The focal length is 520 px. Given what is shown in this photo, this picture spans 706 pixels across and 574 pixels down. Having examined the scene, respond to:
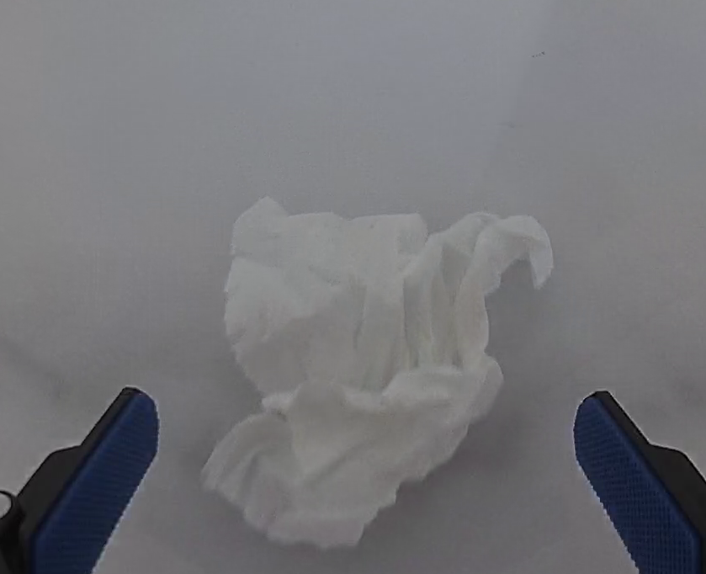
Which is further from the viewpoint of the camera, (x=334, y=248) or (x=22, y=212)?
(x=22, y=212)

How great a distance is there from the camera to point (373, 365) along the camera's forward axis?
117mm

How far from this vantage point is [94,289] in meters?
0.14

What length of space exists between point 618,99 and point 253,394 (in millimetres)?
162

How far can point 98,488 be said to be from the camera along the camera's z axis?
83mm

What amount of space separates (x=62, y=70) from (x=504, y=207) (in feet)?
0.58

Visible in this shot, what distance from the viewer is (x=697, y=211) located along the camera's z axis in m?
0.15

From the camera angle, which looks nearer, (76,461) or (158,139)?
(76,461)

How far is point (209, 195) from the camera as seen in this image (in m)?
0.15

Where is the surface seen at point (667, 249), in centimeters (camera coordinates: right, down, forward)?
(10.4, -1.1, 14.8)

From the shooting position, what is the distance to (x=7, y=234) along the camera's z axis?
151 millimetres

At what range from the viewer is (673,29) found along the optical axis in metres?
0.18

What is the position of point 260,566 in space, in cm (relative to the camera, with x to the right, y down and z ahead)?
(-2.5, 7.4, 12.2)

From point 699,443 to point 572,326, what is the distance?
0.192 ft

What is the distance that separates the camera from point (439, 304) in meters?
0.12

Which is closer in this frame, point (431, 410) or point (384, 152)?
point (431, 410)

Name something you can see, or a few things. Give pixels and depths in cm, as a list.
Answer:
- table [374, 66]: 16.9 cm

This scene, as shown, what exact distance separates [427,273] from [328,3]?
12.4cm
